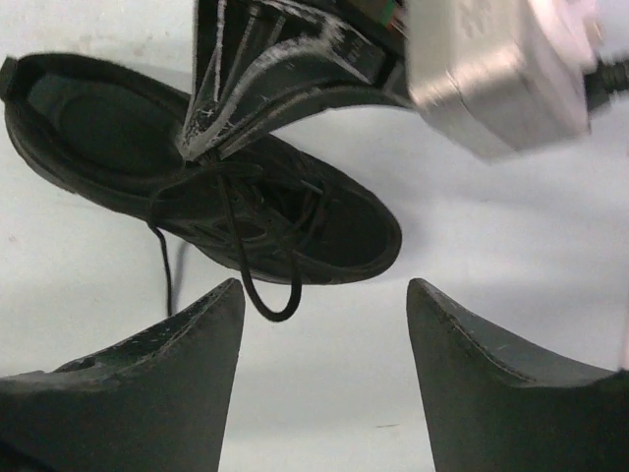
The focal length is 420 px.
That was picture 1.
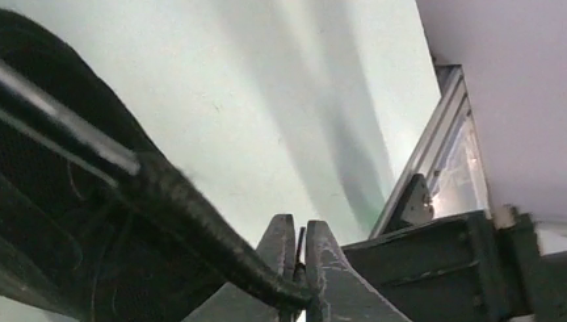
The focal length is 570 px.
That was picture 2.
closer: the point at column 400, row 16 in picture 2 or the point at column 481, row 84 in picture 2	The point at column 400, row 16 in picture 2
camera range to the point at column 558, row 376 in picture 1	6.4 cm
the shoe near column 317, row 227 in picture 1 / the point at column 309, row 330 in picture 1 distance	12.4 cm
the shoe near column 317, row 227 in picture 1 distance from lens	28.7 cm
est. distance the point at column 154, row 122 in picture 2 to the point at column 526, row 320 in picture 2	23.7 cm
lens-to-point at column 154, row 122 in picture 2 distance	35.2 cm
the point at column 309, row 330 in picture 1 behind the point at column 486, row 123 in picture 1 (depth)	28.4 cm
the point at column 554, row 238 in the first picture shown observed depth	45.2 cm
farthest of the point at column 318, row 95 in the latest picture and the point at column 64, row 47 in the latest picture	The point at column 318, row 95 in the latest picture
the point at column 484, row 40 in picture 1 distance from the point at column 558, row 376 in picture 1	6.2 cm
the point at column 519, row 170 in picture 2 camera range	85.7 cm
